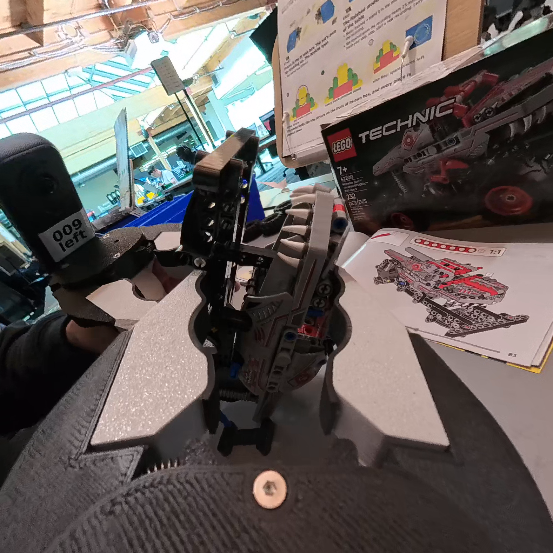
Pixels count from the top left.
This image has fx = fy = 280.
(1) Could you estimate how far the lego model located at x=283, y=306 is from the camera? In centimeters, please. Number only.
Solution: 12.7
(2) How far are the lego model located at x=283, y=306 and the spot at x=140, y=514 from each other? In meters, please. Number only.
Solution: 0.091
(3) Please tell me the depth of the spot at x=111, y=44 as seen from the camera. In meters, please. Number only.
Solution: 4.655
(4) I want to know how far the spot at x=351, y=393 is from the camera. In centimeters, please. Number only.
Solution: 7.0
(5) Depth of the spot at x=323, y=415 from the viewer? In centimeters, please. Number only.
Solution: 7.7
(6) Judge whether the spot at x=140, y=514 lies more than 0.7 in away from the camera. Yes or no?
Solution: Yes
